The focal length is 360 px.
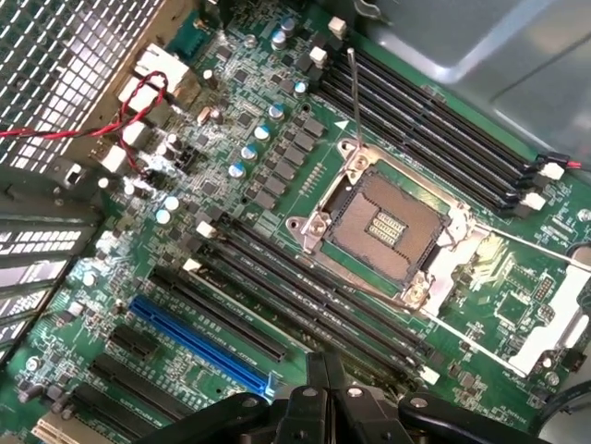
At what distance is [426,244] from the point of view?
217mm

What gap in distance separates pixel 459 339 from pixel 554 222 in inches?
3.65

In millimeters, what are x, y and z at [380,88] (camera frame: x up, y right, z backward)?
(82, 52, -217)

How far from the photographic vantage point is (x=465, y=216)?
218 millimetres

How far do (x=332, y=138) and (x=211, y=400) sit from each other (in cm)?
17.2

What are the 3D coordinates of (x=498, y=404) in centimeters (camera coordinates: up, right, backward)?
(-10.8, 12.3, -21.8)

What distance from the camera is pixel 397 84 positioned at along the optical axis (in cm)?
21.4

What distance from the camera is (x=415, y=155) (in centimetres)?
21.5

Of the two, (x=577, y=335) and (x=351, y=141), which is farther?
(x=351, y=141)

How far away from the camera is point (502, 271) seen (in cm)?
22.0

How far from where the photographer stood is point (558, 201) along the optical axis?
22.1 cm

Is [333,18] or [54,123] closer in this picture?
[54,123]

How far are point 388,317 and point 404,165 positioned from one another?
9.2 centimetres

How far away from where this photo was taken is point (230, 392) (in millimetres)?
215

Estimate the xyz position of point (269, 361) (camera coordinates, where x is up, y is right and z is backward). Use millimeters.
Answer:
(-80, -15, -216)

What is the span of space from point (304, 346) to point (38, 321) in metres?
0.158

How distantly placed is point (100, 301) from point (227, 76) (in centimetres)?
15.4

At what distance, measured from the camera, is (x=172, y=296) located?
21.5 centimetres

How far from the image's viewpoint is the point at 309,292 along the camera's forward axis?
21.2 centimetres

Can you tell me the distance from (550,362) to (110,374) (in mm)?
260

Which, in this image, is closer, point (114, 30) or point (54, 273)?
point (114, 30)
